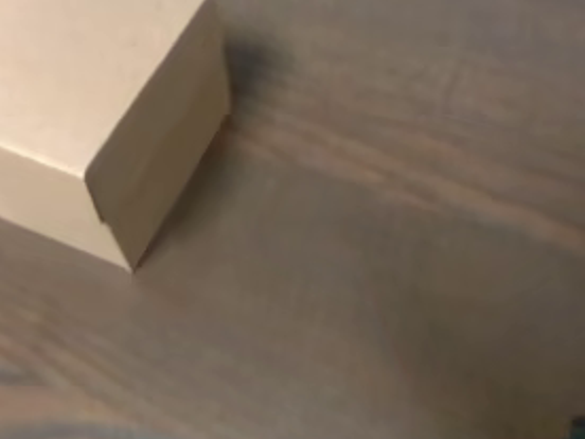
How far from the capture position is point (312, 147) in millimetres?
433

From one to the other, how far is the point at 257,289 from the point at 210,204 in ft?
0.209

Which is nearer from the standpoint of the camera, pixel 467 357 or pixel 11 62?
pixel 11 62

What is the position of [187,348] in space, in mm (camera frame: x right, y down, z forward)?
(-57, 69, 365)

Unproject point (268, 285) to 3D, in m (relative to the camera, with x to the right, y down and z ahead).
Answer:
(-0.015, 0.036, 0.384)

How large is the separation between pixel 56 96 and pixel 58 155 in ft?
0.120

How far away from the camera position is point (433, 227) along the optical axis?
399 mm

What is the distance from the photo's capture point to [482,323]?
14.50 inches

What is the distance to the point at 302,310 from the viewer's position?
0.376 meters

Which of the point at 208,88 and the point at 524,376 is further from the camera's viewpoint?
the point at 208,88

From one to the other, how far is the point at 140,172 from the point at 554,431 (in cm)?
23.8

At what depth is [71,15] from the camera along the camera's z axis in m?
0.354

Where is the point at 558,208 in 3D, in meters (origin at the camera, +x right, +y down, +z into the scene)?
(0.147, -0.006, 0.403)

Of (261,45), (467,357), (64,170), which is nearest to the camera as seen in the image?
(64,170)

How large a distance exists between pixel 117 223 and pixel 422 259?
0.549 feet

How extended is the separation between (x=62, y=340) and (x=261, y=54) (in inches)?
9.26

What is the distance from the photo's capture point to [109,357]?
36.4 centimetres

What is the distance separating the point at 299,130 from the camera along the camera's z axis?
17.32 inches

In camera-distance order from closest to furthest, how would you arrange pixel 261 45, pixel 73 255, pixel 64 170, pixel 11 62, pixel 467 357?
pixel 64 170 < pixel 11 62 < pixel 467 357 < pixel 73 255 < pixel 261 45

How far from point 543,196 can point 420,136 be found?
0.078m

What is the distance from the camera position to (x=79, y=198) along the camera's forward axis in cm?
32.2

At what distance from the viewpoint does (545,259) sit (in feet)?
1.267

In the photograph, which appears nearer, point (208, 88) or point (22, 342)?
point (22, 342)
